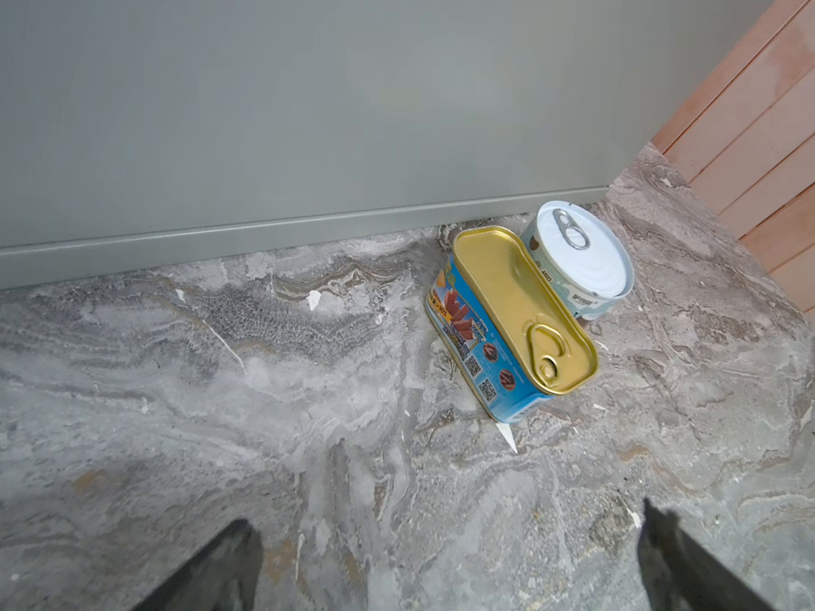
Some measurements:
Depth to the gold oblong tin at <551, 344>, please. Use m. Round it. 0.21 m
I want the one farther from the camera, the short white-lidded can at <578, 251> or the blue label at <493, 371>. the short white-lidded can
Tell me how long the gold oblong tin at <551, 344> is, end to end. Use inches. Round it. 4 in
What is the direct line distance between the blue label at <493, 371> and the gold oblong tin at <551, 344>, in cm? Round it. 3 cm
